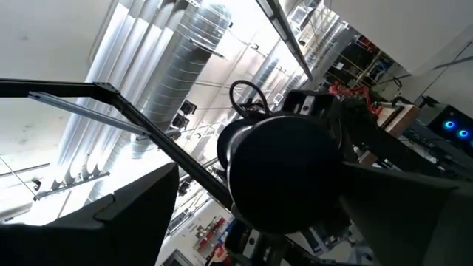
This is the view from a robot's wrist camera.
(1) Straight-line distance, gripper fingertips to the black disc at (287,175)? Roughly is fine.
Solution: Approximately 22 mm.
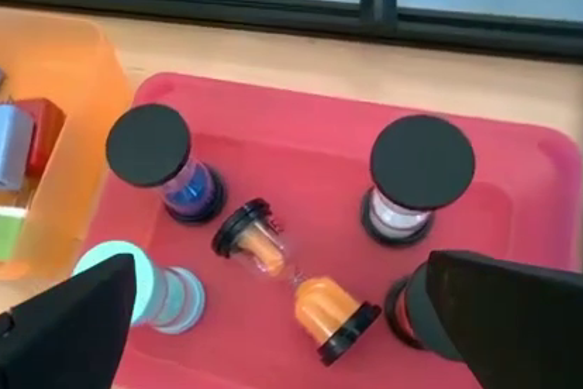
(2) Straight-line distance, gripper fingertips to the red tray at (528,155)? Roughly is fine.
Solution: Approximately 219 mm.
